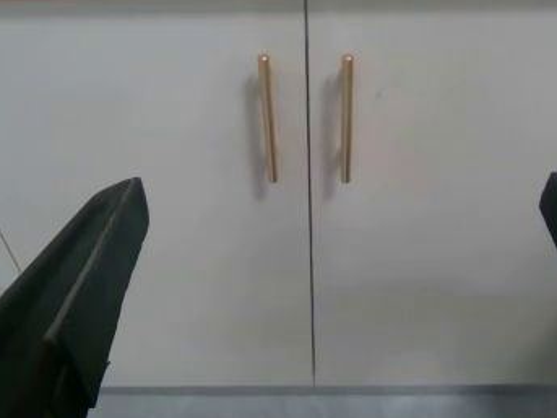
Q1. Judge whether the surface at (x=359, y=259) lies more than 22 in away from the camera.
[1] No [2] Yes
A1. [2] Yes

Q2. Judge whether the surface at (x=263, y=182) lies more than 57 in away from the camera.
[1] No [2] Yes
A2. [1] No

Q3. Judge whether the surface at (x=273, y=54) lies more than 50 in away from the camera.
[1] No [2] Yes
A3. [1] No

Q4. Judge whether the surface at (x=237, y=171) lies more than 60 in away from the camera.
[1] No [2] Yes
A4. [1] No

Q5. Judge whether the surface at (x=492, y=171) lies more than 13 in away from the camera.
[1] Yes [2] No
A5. [1] Yes

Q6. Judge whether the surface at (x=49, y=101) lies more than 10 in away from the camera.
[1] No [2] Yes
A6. [2] Yes

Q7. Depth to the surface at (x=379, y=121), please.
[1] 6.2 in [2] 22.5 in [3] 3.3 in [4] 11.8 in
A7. [2] 22.5 in

